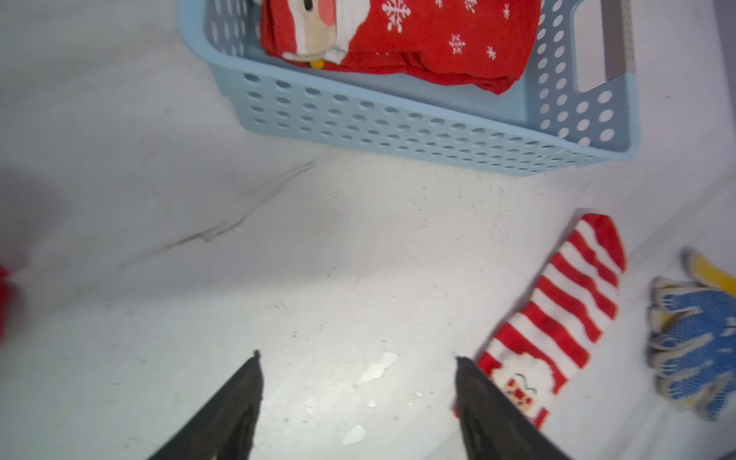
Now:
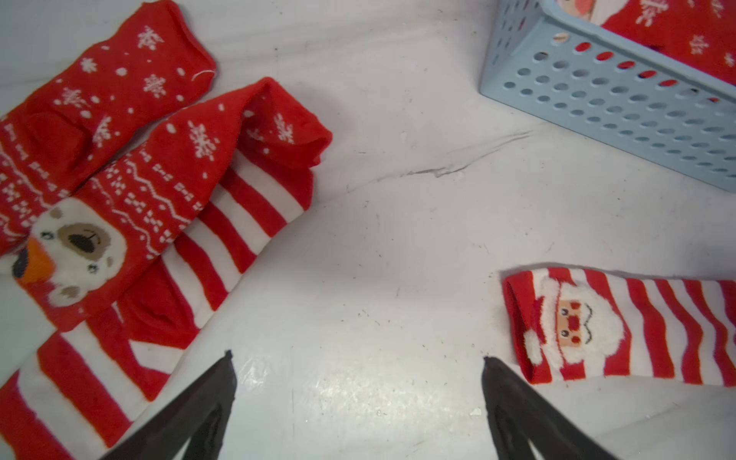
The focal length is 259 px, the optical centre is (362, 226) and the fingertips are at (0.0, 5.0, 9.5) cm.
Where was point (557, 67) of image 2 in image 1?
[284, 103]
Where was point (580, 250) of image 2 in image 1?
[389, 274]
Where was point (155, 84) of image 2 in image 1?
out of view
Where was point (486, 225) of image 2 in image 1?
[280, 280]
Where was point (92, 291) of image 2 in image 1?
out of view
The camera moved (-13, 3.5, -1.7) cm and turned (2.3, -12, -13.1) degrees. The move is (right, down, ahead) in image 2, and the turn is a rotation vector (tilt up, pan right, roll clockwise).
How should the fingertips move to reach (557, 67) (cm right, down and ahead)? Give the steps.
Match in image 1: (284, 103)
Lens distortion: small
Without the rotation = (284, 103) rotated by (-2.3, 12, 13.1) degrees = (368, 111)
Parallax in x = 368 − 557 = -189 px
Pixels from centre = 368 − 362 = 6 px
Depth = (focal length × move right − pixels from centre × move ahead) / parallax = (259 × (-13) − 6 × (-1.7)) / (-189) = (-3367 − (-10.2)) / (-189) = -3356.8 / (-189) = 17.8 cm
Right of the camera ≈ 13.5 cm
Down from the camera ≈ -10.3 cm
Offset = (right, down, depth) − fingertips = (13.5, -10.3, 17.8) − (0.0, 5.0, 9.5) = (13.5, -15.3, 8.3) cm
Would the fingertips close on that exact spot? no
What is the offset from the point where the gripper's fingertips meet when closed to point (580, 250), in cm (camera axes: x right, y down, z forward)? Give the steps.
Match in image 1: (389, 274)
Lens distortion: small
Without the rotation = (389, 274) rotated by (-2.3, 12, 13.1) degrees = (432, 298)
Parallax in x = 432 − 580 = -148 px
Pixels from centre = 432 − 362 = 70 px
Depth = (focal length × move right − pixels from centre × move ahead) / parallax = (259 × (-13) − 70 × (-1.7)) / (-148) = (-3367 − (-119)) / (-148) = -3248 / (-148) = 21.9 cm
Right of the camera ≈ 18.5 cm
Down from the camera ≈ 1.9 cm
Offset = (right, down, depth) − fingertips = (18.5, 1.9, 21.9) − (0.0, 5.0, 9.5) = (18.5, -3.1, 12.4) cm
Would the fingertips close on that exact spot? no
